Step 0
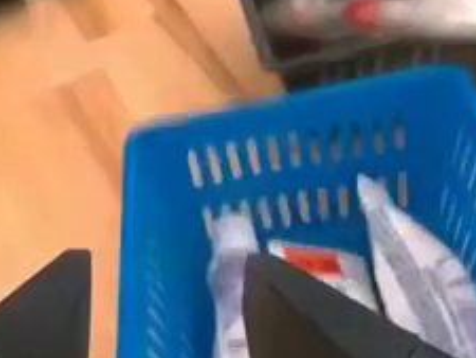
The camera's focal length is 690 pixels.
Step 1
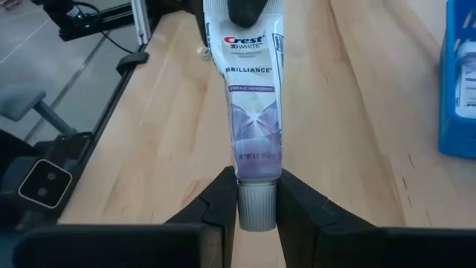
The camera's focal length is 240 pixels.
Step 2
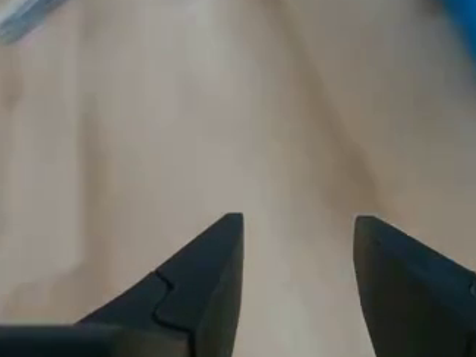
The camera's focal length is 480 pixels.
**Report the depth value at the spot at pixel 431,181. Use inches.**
8.0 inches

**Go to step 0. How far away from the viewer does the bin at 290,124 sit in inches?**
9.5 inches

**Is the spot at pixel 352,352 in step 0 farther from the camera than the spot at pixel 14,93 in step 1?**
no

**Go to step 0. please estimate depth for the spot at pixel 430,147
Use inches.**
9.6 inches

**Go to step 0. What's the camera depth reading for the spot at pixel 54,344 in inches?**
2.8 inches

